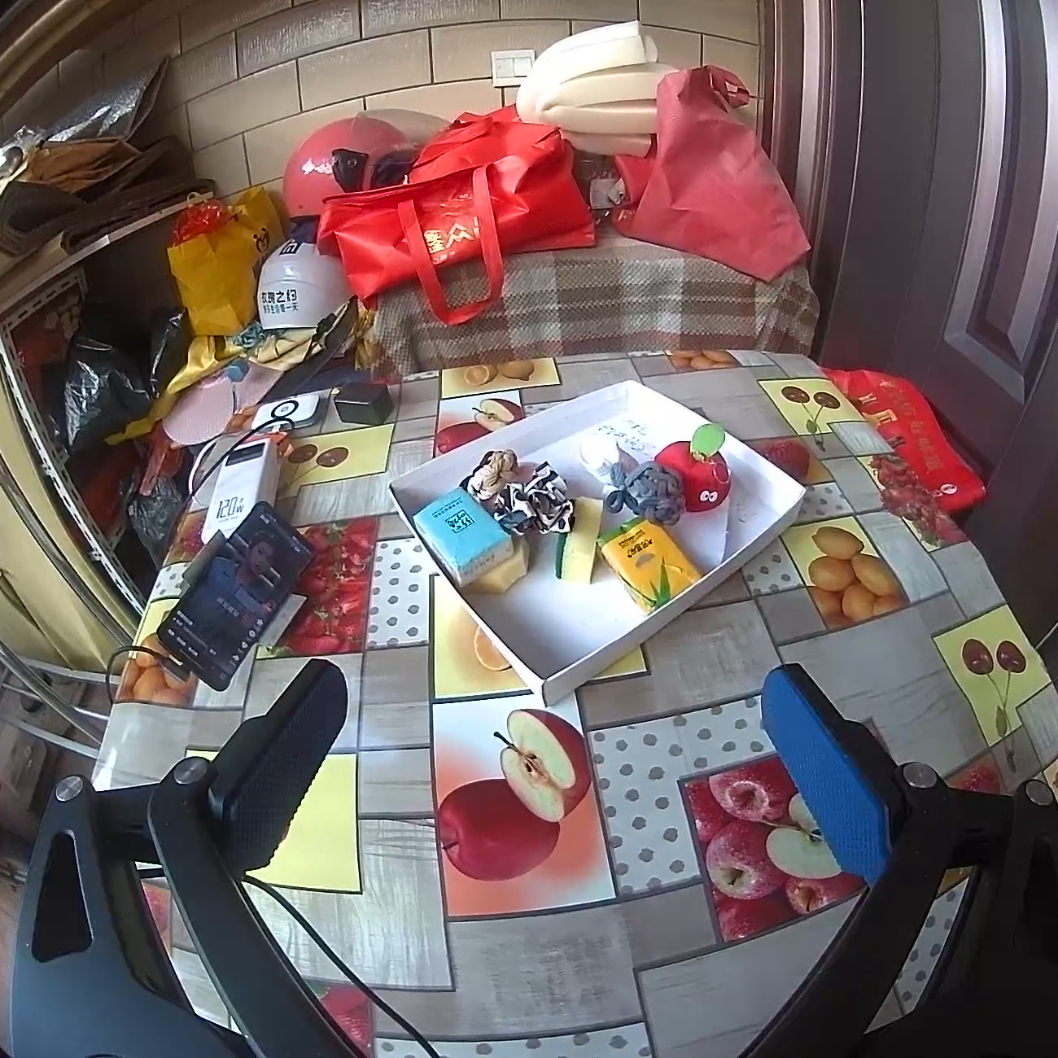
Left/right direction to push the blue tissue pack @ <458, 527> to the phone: left.
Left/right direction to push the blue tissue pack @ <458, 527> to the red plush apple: right.
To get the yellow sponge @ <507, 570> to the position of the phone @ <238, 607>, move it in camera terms 0.228 m left, 0.033 m down and 0.035 m back.
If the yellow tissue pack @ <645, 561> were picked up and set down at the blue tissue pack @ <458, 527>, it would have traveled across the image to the left.
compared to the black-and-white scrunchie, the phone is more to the left in this shot.
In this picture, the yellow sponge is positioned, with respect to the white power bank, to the right.
